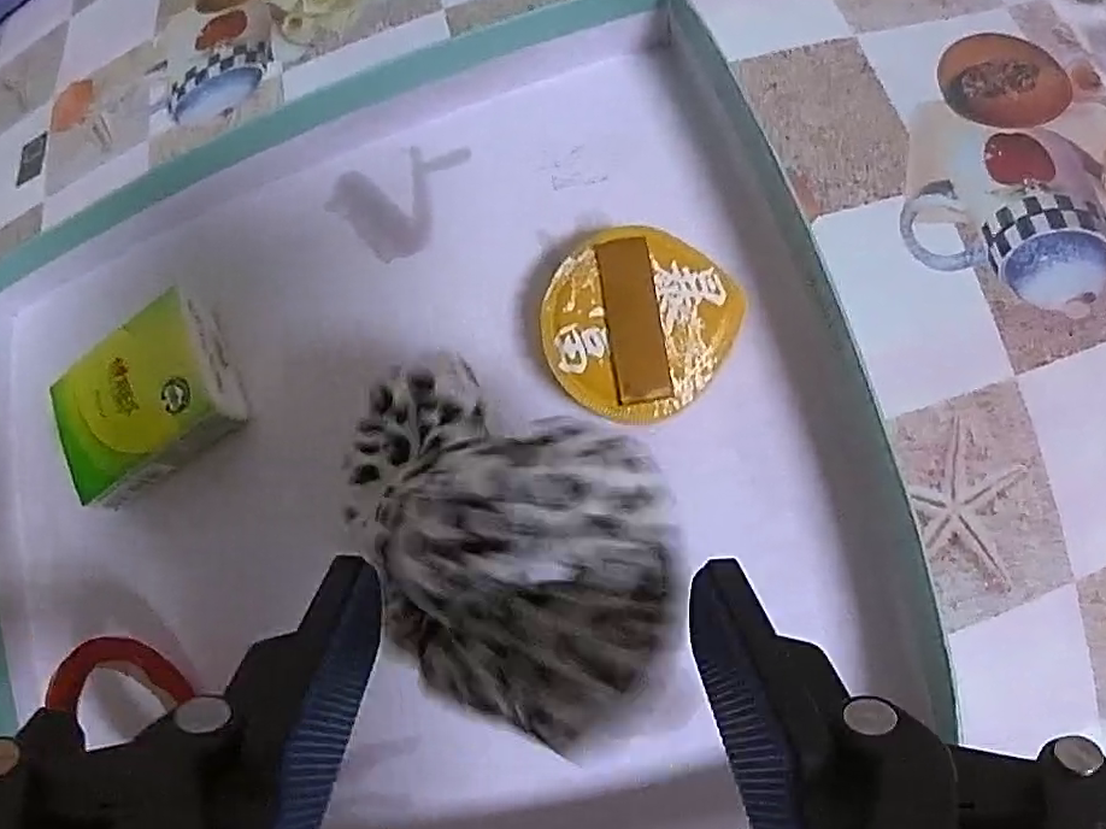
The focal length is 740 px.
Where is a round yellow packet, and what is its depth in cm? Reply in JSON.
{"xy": [642, 323], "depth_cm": 18.4}
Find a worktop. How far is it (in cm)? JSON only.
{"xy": [1058, 446], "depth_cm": 17.1}
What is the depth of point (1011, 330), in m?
0.181
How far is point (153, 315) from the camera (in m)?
0.214
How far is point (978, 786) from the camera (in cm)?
6.3
